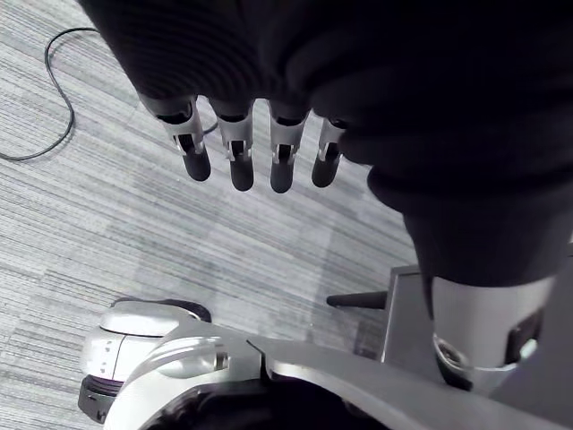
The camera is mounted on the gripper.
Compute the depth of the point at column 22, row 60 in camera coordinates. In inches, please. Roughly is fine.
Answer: Around 22 in.
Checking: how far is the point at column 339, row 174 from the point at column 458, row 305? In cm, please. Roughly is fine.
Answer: That's roughly 80 cm.
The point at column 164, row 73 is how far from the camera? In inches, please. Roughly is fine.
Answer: 3 in.
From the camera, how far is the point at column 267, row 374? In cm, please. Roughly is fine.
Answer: 10 cm.
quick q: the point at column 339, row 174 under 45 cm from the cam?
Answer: No
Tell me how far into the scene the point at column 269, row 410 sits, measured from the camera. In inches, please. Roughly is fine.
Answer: Roughly 4 in.
